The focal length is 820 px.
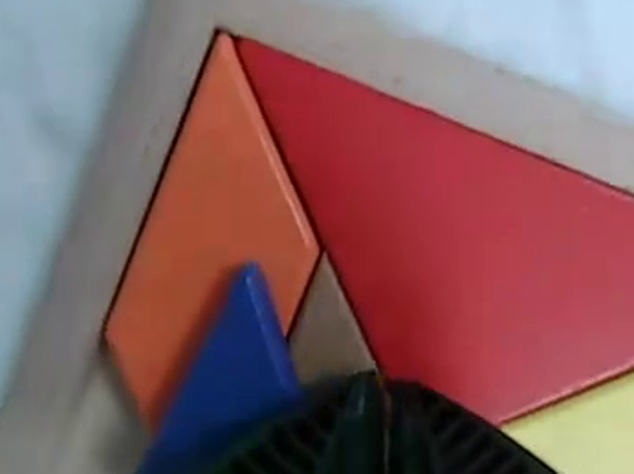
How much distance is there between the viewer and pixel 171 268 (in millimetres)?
125

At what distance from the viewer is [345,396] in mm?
118

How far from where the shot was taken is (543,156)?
117mm

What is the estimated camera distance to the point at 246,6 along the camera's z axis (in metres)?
0.120

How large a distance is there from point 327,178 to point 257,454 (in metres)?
0.040

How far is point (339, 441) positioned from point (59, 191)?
57 mm

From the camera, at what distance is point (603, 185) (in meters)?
0.117

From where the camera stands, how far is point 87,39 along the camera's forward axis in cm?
12.8

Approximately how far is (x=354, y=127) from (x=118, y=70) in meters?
0.036

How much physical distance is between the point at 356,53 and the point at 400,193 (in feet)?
0.067

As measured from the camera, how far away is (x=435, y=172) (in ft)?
0.389

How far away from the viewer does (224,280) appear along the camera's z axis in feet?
0.406

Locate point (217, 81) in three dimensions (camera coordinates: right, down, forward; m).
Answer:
(-0.014, -0.022, 0.121)

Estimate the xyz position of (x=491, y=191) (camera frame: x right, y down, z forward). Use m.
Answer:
(0.025, -0.007, 0.118)

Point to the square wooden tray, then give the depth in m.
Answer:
(552, 107), 0.116 m
